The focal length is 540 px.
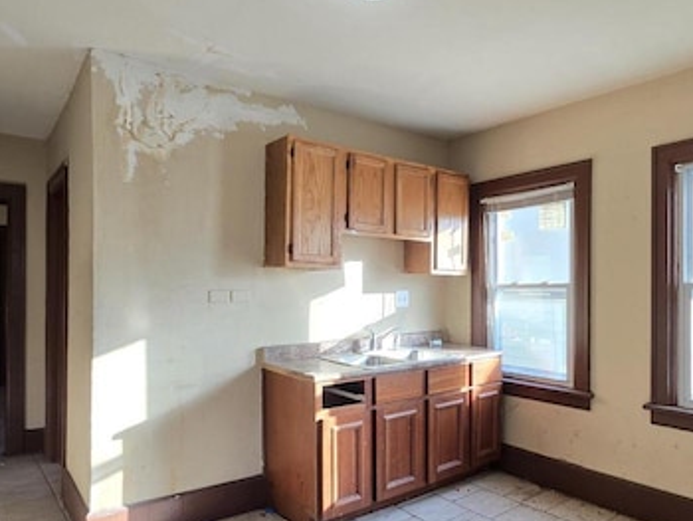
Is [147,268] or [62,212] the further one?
[62,212]

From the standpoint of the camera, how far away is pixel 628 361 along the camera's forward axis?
308cm

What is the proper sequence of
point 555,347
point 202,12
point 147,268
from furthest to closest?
point 555,347 > point 147,268 > point 202,12

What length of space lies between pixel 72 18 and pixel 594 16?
7.71ft

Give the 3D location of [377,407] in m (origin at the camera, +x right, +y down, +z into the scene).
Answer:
(0.19, 0.86, 3.12)

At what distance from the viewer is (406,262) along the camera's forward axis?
413cm

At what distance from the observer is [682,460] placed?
2776mm

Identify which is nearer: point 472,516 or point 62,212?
point 472,516

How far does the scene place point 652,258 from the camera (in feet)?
9.79

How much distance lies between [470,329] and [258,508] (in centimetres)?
200

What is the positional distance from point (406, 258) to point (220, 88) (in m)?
1.75

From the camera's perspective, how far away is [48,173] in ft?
14.8

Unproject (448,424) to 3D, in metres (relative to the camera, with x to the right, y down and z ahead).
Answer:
(0.68, 1.09, 3.46)

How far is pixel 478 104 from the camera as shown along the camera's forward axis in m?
3.59

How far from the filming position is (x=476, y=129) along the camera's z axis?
416 centimetres

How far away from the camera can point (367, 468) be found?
3.05m

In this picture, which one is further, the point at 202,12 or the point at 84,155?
the point at 84,155

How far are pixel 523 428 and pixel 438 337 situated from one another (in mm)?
980

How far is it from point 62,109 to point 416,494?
345cm

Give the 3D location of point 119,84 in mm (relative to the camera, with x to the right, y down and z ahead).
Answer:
(-1177, -919, 3035)

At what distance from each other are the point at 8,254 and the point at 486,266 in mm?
3692

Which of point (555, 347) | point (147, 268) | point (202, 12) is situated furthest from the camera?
point (555, 347)

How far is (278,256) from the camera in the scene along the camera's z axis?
3.32m
